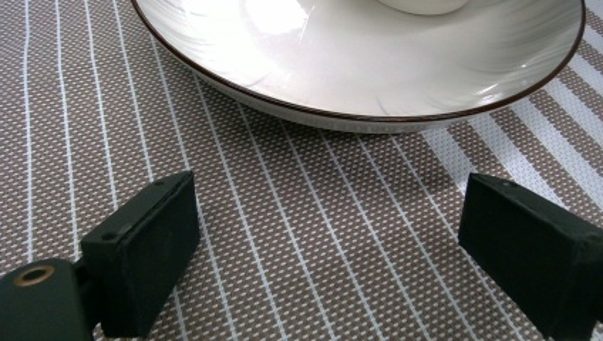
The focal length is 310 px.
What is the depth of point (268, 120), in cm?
12.1
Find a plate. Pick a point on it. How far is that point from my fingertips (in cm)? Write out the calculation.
Where the fingertips would meet: pixel (327, 191), depth: about 11.4 cm
Plate: pixel (342, 93), depth: about 12.0 cm
Ahead = object depth - fingertip depth = 12.0 - 11.4 = 0.6 cm
Right of the fingertips: about 0.6 cm
Down from the fingertips: about -3.8 cm
Distance = sqrt(ahead^2 + right^2 + down^2) = sqrt(0.6^2 + 0.6^2 + (-3.8)^2) = 3.9 cm
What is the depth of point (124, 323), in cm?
6.3
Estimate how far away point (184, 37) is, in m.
0.12
